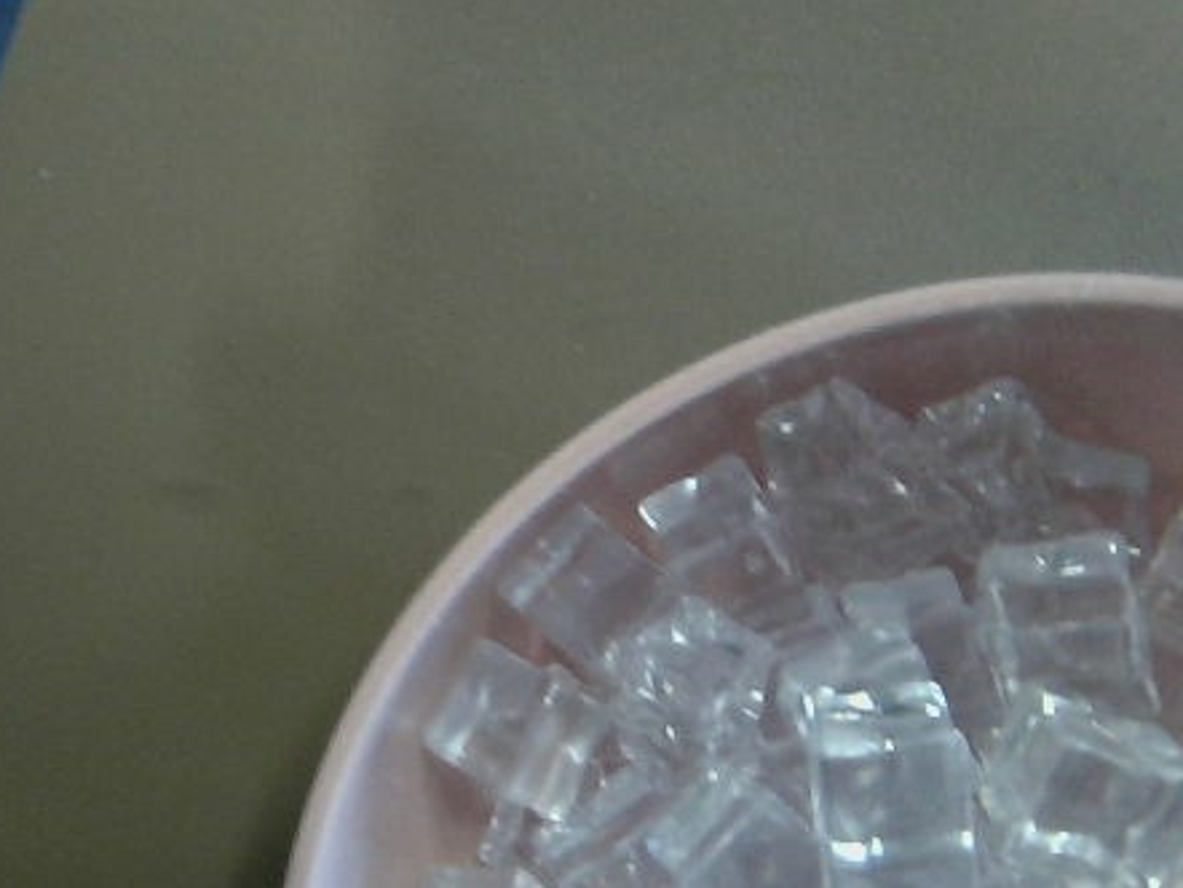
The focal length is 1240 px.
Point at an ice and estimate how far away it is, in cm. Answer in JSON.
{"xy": [1061, 616], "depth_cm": 20.1}
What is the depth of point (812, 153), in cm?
25.0
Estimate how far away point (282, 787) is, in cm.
26.5
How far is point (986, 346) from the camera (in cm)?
18.1
